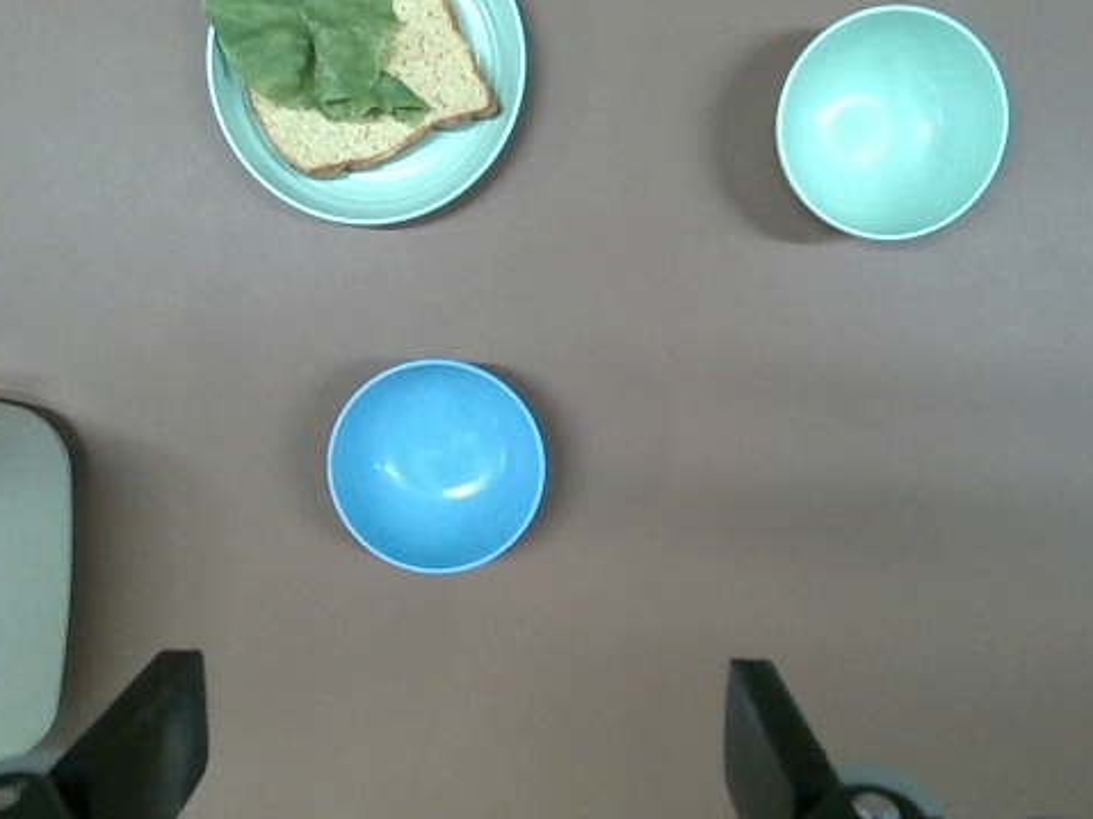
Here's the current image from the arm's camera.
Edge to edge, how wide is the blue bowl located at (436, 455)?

Approximately 13.5cm

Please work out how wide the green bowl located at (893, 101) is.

Approximately 13.2cm

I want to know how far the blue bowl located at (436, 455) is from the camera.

Approximately 59.0cm

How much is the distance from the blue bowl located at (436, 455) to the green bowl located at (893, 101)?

Approximately 36.9cm

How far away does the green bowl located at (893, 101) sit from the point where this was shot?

Approximately 55.2cm

